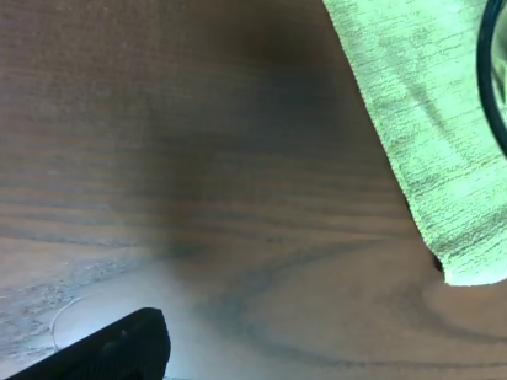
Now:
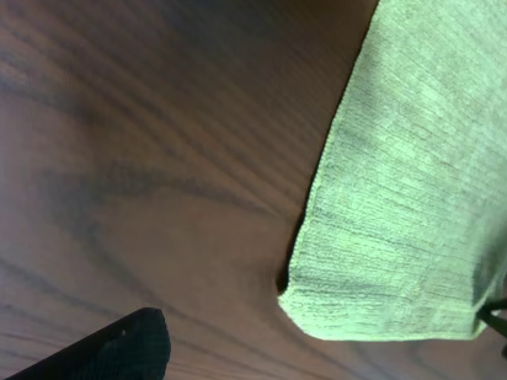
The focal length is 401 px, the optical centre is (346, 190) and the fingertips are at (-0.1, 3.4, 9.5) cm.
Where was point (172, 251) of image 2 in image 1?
[321, 315]
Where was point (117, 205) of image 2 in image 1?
[259, 303]
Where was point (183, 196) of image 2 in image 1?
[302, 267]
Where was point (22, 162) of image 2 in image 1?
[178, 307]
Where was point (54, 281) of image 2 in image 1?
out of view
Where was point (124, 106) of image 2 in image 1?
[218, 227]
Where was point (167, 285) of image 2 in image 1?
[336, 345]
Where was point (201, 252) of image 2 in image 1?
[344, 304]
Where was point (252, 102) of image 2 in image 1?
[307, 161]
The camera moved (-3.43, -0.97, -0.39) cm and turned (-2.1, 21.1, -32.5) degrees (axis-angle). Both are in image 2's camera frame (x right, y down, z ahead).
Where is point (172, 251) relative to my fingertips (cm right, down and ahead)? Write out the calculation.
In image 1: (321, 315)
Lens distortion: small
Without the rotation = (321, 315) rotated by (2.1, -21.1, 32.5) degrees = (101, 233)
Disparity in x = 101 − 172 = -71 px
Pixels from centre = 101 − 346 = -245 px
Depth = (focal length × move right − pixels from centre × move ahead) / disparity = (401 × (-3.43) − (-245) × (-0.39)) / (-71) = (-1375.43 − 95.55) / (-71) = -1470.98 / (-71) = 20.7 cm
Right of the camera = (x − centre x) × depth / focal length = (172 − 346) × 20.7 / 401 = -9.0 cm
Down from the camera = (y − centre y) × depth / focal length = (251 − 190) × 20.7 / 401 = 3.1 cm
Offset = (right, down, depth) − fingertips = (-9.0, 3.1, 20.7) − (-0.1, 3.4, 9.5) = (-8.9, -0.3, 11.2) cm
Between the fingers? no
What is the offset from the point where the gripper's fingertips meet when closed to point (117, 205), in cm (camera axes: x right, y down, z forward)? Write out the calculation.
In image 1: (259, 303)
Lens distortion: small
Without the rotation = (259, 303) rotated by (2.1, -21.1, 32.5) degrees = (36, 186)
Disparity in x = 36 − 117 = -81 px
Pixels from centre = 36 − 346 = -310 px
Depth = (focal length × move right − pixels from centre × move ahead) / disparity = (401 × (-3.43) − (-310) × (-0.39)) / (-81) = (-1375.43 − 120.9) / (-81) = -1496.33 / (-81) = 18.5 cm
Right of the camera = (x − centre x) × depth / focal length = (117 − 346) × 18.5 / 401 = -10.6 cm
Down from the camera = (y − centre y) × depth / focal length = (205 − 190) × 18.5 / 401 = 0.7 cm
Offset = (right, down, depth) − fingertips = (-10.6, 0.7, 18.5) − (-0.1, 3.4, 9.5) = (-10.5, -2.7, 9.0) cm
Between the fingers? no
